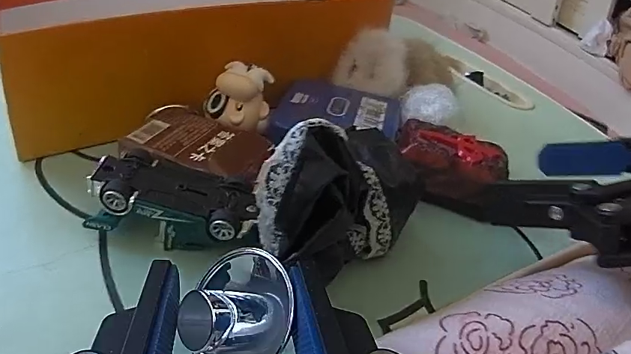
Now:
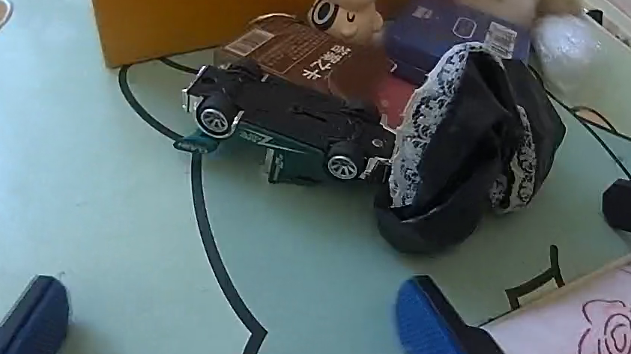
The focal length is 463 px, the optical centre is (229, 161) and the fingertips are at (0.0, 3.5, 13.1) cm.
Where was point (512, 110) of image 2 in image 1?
[354, 170]
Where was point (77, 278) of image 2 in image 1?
[9, 333]
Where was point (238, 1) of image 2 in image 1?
[138, 98]
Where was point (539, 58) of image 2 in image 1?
[404, 123]
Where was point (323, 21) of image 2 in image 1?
[215, 110]
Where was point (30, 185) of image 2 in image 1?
out of view
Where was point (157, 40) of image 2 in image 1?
[64, 135]
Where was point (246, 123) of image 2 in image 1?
[140, 201]
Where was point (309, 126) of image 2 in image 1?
[193, 200]
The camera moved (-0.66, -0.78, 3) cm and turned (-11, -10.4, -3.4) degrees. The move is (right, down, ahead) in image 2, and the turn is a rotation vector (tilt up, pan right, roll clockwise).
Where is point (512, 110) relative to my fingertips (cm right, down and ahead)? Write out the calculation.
In image 1: (354, 170)
Lens distortion: too large to triangulate
Depth by eye ≈ 9.8 cm
Right of the camera ≈ 7.0 cm
Down from the camera ≈ -1.2 cm
Offset = (right, down, depth) - fingertips = (7.0, -1.2, 9.8) - (0.0, 3.5, 13.1) = (7.0, -4.7, -3.3) cm
Is that point where the fingertips would close? no
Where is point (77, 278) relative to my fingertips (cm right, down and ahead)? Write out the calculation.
In image 1: (9, 333)
Lens distortion: too large to triangulate
Depth by eye ≈ 12.8 cm
Right of the camera ≈ -4.5 cm
Down from the camera ≈ 3.5 cm
Offset = (right, down, depth) - fingertips = (-4.5, 3.5, 12.8) - (0.0, 3.5, 13.1) = (-4.5, 0.0, -0.3) cm
Is that point where the fingertips would close? maybe
